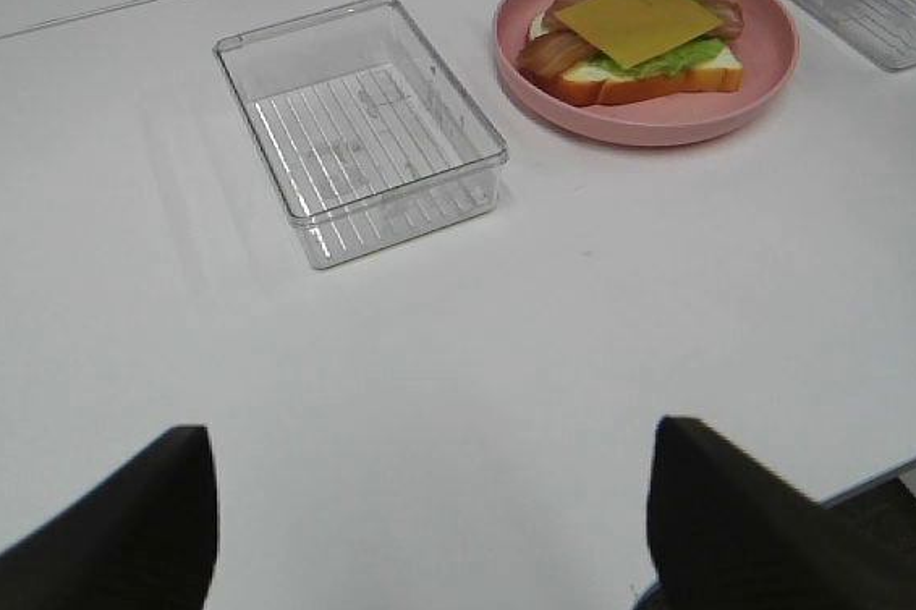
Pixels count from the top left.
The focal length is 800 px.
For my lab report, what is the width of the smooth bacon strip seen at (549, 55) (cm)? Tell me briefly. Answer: Looks like 4.6 centimetres.
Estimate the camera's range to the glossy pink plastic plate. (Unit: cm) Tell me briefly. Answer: Its depth is about 53.9 centimetres.
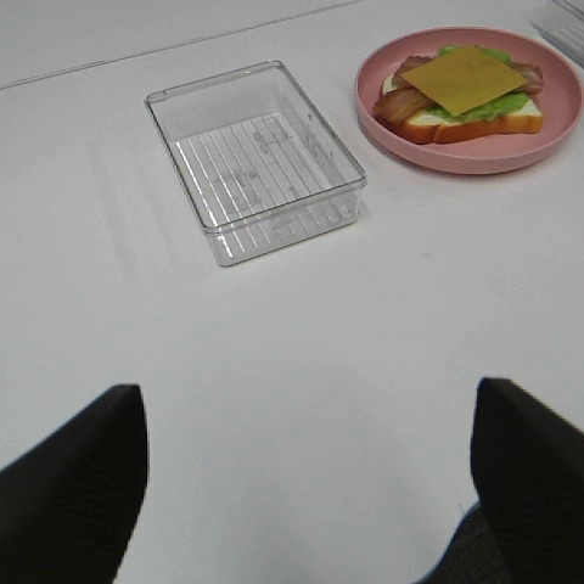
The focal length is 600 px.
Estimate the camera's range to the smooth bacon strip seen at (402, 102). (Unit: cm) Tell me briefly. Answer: Its depth is about 55.3 centimetres.
